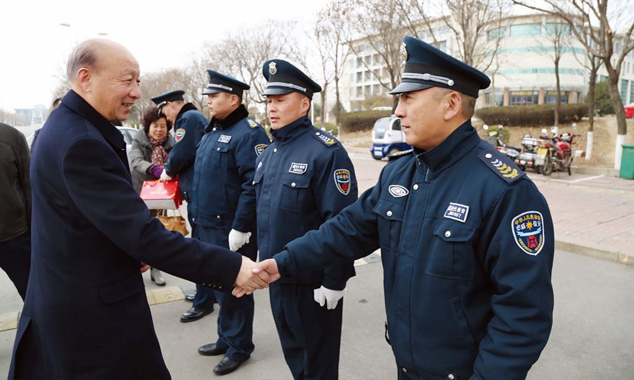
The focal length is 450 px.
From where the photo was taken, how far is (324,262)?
2020 millimetres

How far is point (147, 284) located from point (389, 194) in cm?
395

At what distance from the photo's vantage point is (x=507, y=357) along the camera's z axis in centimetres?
140

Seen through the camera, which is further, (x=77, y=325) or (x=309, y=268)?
(x=309, y=268)

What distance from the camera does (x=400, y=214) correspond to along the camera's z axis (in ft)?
5.62

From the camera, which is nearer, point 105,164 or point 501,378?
point 501,378

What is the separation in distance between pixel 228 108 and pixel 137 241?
2026 mm

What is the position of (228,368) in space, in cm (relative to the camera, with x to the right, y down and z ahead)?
(-63, 127, 321)

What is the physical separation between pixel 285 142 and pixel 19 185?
2.05 metres

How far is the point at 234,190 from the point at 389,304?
2.00 meters

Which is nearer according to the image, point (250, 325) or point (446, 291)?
point (446, 291)

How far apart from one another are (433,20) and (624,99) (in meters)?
47.8

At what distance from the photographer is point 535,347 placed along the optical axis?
140cm

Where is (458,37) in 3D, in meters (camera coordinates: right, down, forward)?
(5.50, -5.92, 17.52)

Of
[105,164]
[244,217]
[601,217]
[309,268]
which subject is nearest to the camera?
[105,164]

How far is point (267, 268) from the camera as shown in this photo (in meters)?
2.10

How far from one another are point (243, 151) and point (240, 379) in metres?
1.63

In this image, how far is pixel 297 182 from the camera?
2.62 metres

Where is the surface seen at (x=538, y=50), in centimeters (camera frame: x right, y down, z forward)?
(2186, -1373, 4450)

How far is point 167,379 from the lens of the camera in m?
1.97

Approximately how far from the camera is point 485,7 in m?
15.8

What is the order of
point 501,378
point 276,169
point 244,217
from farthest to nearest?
1. point 244,217
2. point 276,169
3. point 501,378

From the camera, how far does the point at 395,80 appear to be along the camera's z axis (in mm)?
24219
